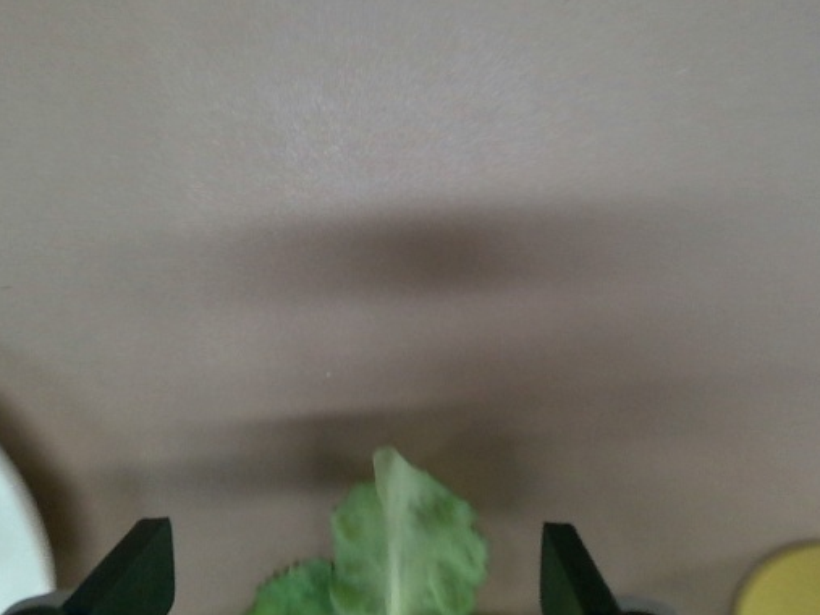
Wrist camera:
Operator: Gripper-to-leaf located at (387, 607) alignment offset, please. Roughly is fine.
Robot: 0 cm right and 6 cm down
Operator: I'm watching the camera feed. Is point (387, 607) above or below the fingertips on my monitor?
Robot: below
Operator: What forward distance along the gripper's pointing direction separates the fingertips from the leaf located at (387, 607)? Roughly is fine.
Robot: 7 cm
